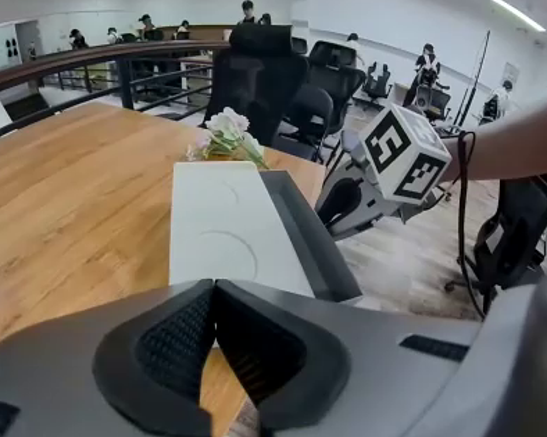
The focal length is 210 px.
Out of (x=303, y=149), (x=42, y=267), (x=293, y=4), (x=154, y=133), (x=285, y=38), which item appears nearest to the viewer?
(x=42, y=267)

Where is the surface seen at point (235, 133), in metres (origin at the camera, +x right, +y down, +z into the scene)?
(-0.083, -0.196, 0.455)

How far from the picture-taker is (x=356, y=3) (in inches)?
115.03

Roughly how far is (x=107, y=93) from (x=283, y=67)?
37.45 inches

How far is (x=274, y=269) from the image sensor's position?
0.742ft

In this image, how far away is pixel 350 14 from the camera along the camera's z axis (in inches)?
122.20

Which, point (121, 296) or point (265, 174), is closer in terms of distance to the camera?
point (121, 296)

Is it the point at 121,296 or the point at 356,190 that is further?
the point at 356,190

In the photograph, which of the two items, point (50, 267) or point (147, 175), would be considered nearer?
point (50, 267)

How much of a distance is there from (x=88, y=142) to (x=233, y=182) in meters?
0.486

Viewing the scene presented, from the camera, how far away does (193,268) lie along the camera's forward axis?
0.646 ft

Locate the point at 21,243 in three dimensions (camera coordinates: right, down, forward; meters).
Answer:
(-0.386, 0.066, 0.184)

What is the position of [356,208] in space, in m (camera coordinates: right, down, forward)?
(0.111, -0.011, 0.287)

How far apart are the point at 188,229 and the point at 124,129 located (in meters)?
0.526

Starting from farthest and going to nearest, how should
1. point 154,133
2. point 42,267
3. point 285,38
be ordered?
point 285,38 → point 154,133 → point 42,267

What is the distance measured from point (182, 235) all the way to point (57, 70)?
40.63 inches

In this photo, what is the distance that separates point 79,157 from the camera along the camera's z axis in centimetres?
35.6

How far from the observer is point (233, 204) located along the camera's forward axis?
277 mm

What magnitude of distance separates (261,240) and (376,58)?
5225mm

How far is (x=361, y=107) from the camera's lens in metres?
4.210

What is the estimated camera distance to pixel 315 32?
3.505 meters

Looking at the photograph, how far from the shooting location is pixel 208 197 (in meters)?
0.271

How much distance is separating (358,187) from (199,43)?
1740mm
